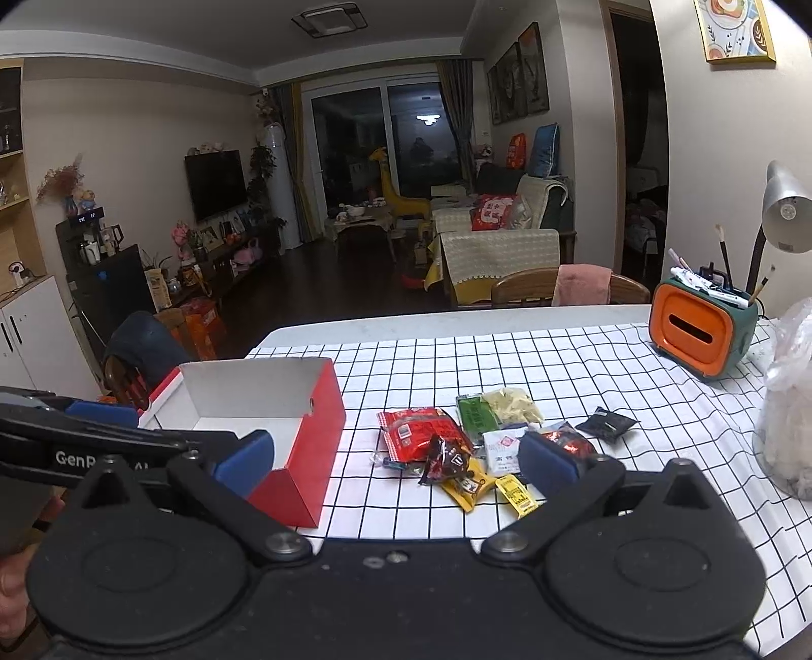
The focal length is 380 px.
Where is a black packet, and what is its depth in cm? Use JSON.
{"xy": [607, 425], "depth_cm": 44.2}
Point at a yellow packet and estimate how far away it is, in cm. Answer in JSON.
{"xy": [466, 491], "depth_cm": 40.1}
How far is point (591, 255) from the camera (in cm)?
216.0
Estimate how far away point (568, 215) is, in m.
2.064
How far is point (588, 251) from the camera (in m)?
2.149
